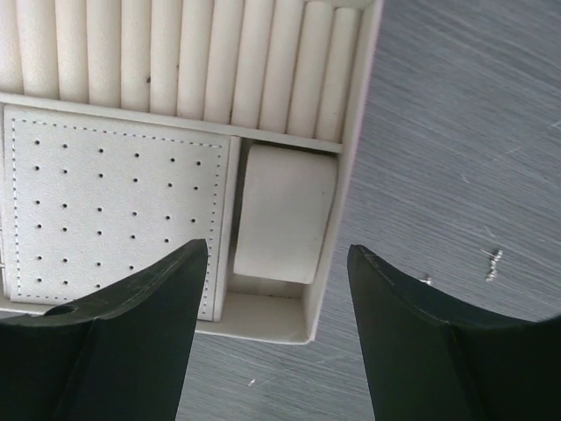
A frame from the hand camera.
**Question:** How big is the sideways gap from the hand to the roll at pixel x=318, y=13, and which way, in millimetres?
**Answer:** right 19 millimetres

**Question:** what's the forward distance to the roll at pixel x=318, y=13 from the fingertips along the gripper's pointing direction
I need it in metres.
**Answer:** 0.081 metres

